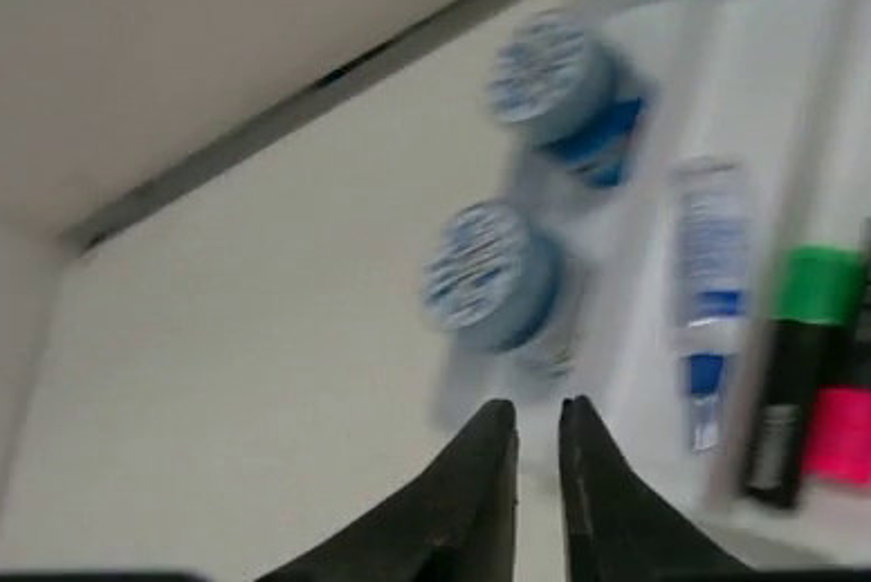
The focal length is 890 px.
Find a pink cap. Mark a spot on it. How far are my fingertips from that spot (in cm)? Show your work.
Where the fingertips would meet: at (538, 416), depth ≈ 14.9 cm
Pink cap: at (847, 441), depth ≈ 32.1 cm
Forward = object depth − fingertip depth = 32.1 − 14.9 = 17.2 cm
Right of the fingertips ≈ 10.6 cm
Down from the fingertips ≈ 3.2 cm
Total distance = √(forward² + right² + down²) = √(17.2² + 10.6² + 3.2²) = 20.5 cm
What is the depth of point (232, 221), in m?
0.698
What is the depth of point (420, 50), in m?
0.612
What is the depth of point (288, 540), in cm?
52.7
